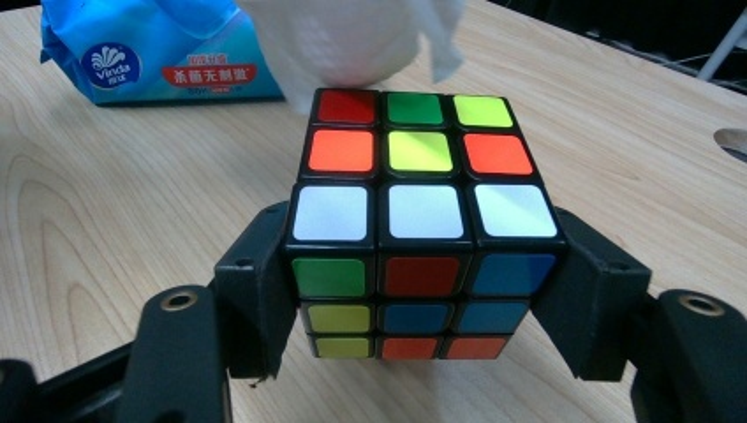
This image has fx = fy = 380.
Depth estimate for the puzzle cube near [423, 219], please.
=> about 0.076 meters
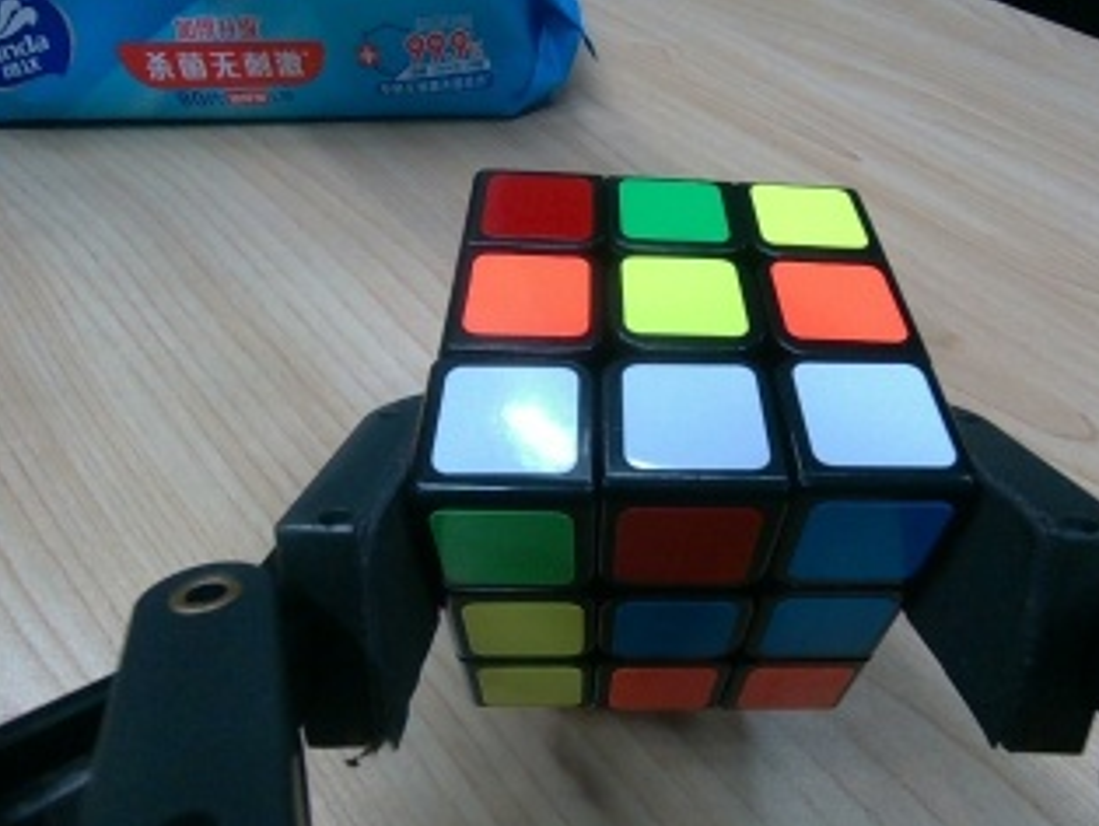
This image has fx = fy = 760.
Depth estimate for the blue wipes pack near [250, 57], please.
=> about 0.236 meters
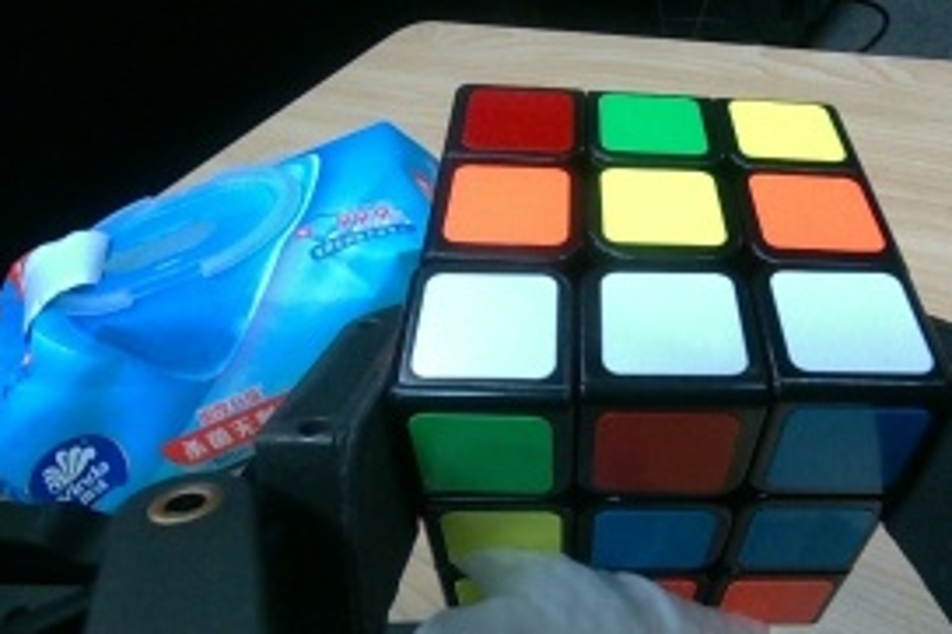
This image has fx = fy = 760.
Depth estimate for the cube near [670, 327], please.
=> about 0.080 meters
